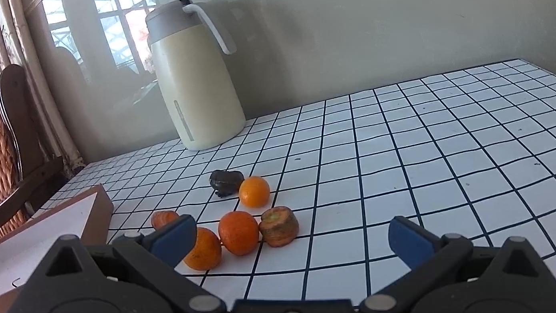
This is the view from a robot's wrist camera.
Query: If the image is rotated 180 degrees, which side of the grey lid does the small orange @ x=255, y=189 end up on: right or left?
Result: left
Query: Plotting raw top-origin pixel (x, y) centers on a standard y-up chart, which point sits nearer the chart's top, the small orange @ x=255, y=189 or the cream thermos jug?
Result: the small orange
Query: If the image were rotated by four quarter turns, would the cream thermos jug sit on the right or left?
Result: left
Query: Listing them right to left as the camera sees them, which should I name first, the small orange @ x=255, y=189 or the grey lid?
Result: the small orange
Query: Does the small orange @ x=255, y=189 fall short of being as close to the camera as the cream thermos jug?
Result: no
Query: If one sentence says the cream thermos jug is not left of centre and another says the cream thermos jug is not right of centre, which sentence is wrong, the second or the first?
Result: the first
